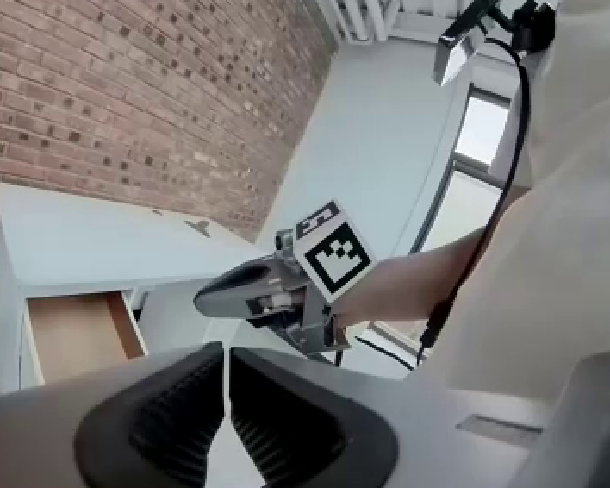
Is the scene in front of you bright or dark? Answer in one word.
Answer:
Bright
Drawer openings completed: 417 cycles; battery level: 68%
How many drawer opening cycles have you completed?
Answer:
I have completed 417 drawer opening cycles.
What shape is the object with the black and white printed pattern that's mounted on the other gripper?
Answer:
It is shaped like a cube.
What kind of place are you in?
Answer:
I'm indoors, in a room with white furniture and a window.
So how far away from us is the drawer seen at x=81, y=325 in this picture? Tell me briefly.
Answer:
Maybe 21.5 inches.
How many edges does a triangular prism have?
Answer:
Nine edges
Tell me the distance between the camera and the desk seen at x=87, y=247. Answer in a sentence.
Answer:
The depth is 21.2 inches.
